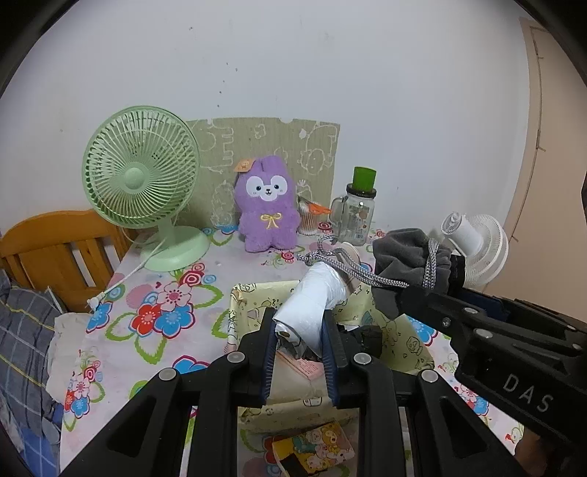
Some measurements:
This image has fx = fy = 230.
What depth does the camera see point column 177, row 155 at?
[A] 4.5 inches
[B] 7.1 inches
[C] 11.3 inches
[D] 17.8 inches
Answer:
C
Camera distance of point column 195, row 388?
[A] 1.6 inches
[B] 2.6 inches
Answer:
B
Point column 449, row 281 from point column 313, row 310, distance?
[A] 8.9 inches
[B] 5.5 inches
[C] 3.5 inches
[D] 2.2 inches
Answer:
C
What is the Euclidean distance between point column 425, row 266 and point column 177, row 155?
[A] 13.7 inches
[B] 26.4 inches
Answer:
A
What depth would a depth sensor at the camera report for point column 222, row 105?
[A] 7.5 inches
[B] 77.1 inches
[C] 35.5 inches
[D] 16.4 inches
Answer:
D
How far does the camera sit from point column 425, row 266?
[A] 4.7 inches
[B] 2.4 inches
Answer:
A
